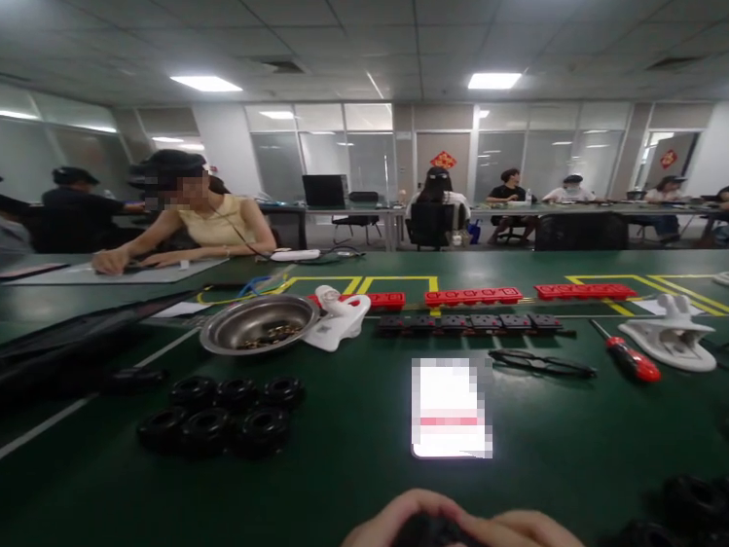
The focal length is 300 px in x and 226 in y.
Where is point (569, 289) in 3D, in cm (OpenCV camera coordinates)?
(41.8, 4.4, 55.1)

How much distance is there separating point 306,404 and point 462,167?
5.631 m

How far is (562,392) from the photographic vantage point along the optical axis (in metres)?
0.332

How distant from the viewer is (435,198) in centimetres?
230.3

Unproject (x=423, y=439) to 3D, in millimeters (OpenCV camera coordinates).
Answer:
(59, 216, 295)

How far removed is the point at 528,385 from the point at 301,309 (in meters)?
0.393

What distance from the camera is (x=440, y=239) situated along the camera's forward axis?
8.572 ft

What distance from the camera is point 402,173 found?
504.9 cm

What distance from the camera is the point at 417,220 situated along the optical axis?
256.0cm

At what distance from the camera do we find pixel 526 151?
189.90 inches

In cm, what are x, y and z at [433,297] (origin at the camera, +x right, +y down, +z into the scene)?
(13.7, 6.4, 58.6)

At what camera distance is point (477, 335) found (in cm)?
48.5

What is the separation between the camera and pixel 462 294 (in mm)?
581

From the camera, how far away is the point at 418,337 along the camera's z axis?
19.71 inches

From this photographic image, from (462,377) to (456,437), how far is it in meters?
0.100

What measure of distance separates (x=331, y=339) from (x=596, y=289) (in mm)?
538
